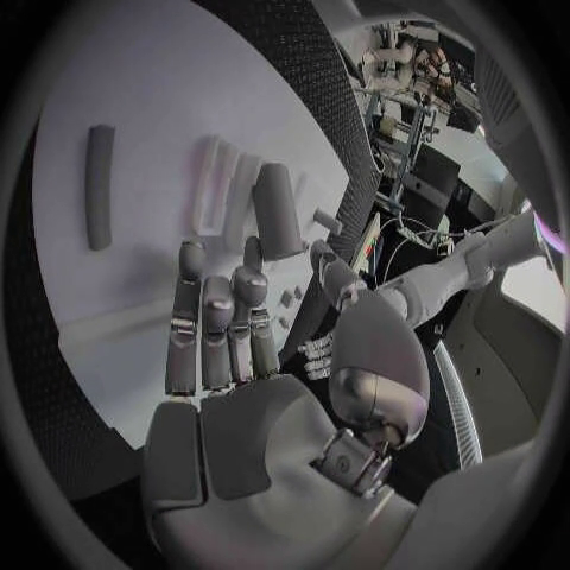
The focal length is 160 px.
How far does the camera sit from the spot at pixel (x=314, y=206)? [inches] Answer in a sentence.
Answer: I'd estimate 8.4 inches.
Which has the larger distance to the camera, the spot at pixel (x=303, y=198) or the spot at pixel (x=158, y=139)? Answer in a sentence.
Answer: The farther one is the spot at pixel (x=303, y=198).
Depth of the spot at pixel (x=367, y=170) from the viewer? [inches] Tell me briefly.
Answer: Depth: 13.3 inches.
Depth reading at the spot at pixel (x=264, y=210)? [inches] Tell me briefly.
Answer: Somewhere near 4.6 inches.
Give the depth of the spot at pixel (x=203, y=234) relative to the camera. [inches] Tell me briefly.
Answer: Depth: 4.1 inches.
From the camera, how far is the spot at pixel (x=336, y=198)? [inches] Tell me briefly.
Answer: Maybe 10.4 inches.
